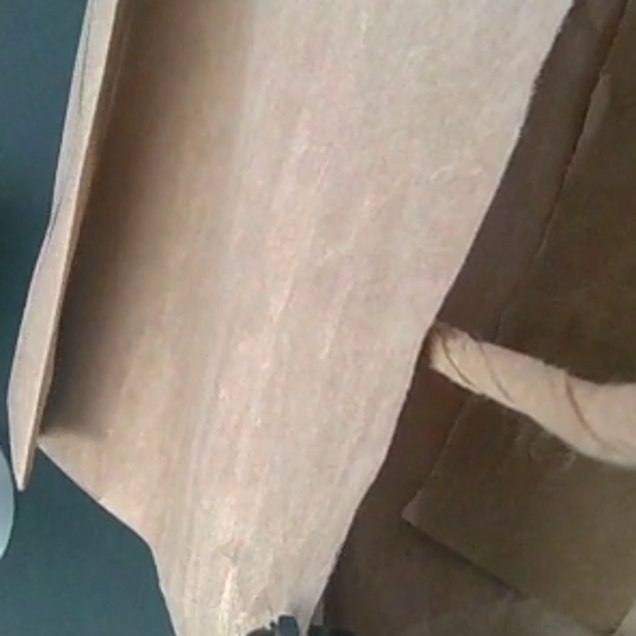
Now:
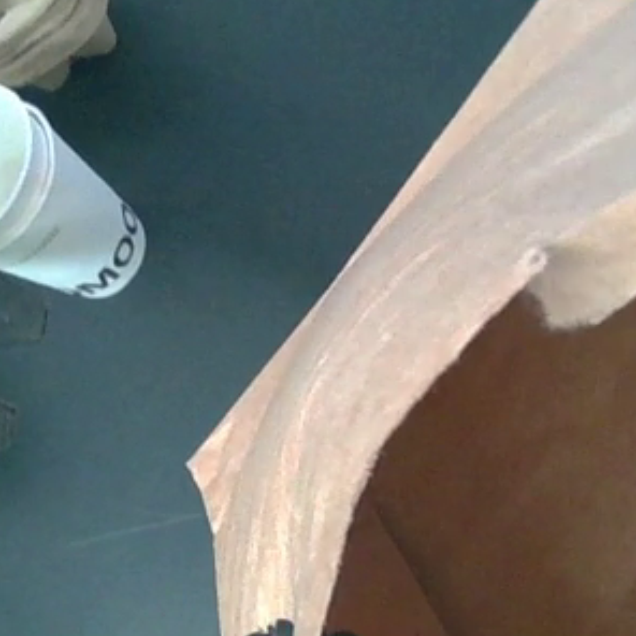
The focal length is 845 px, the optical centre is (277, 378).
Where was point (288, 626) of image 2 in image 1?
on the gripper
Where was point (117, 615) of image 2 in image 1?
out of view
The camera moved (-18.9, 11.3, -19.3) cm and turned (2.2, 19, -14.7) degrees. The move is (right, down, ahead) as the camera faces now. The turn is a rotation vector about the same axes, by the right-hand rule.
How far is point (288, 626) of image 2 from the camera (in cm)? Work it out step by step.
In image 1: it moves with the camera, so can't triangulate
Depth ≈ 8.8 cm
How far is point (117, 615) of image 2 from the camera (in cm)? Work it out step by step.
In image 1: out of view, so can't triangulate
Depth ≈ 47.0 cm
